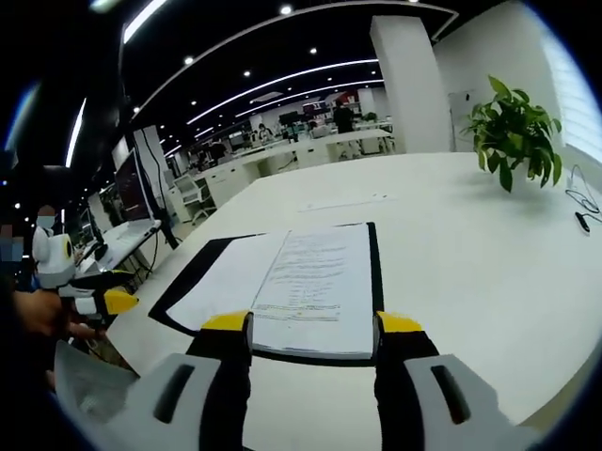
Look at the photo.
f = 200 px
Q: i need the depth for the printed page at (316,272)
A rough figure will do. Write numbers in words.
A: Thirty-three centimetres.
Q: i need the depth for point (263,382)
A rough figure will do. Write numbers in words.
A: Eighteen centimetres.
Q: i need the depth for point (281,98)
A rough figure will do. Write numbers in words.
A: Five hundred thirty-five centimetres.
